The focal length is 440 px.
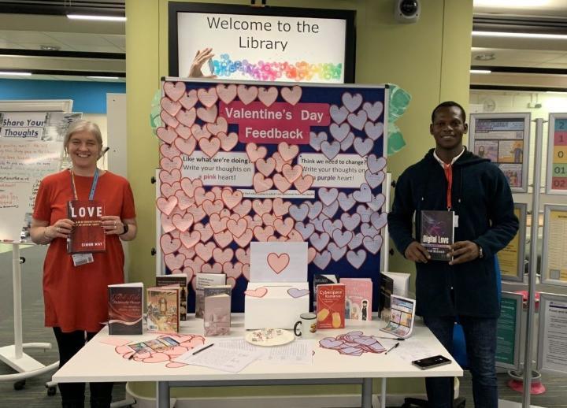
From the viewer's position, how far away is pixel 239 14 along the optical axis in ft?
8.36

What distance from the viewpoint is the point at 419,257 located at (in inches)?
82.4

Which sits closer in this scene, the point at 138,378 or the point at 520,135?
the point at 138,378

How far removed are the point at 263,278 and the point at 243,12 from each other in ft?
5.03

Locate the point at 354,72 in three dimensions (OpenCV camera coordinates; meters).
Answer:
(0.43, -0.79, 2.63)

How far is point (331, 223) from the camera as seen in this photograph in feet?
7.39

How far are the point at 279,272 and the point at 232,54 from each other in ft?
4.28

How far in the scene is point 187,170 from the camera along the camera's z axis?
7.19ft

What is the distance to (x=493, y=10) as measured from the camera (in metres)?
5.01

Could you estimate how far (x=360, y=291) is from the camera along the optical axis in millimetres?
2178

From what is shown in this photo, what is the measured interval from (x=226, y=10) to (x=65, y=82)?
362 inches

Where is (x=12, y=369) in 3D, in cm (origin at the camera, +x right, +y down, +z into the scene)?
(-208, 127, 335)

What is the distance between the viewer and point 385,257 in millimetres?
2277

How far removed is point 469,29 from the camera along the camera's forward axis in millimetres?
2750

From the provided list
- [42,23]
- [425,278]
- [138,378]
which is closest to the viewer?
[138,378]

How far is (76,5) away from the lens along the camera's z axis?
178 inches

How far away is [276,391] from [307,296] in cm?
108

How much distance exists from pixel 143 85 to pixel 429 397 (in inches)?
92.7

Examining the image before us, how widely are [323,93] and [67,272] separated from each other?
1.57 m

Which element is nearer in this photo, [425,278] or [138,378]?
[138,378]

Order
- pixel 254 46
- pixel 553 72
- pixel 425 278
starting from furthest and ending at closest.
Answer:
pixel 553 72
pixel 254 46
pixel 425 278

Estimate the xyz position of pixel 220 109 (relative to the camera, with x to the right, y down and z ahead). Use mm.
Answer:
(-315, -474, 2203)

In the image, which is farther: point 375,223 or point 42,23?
point 42,23
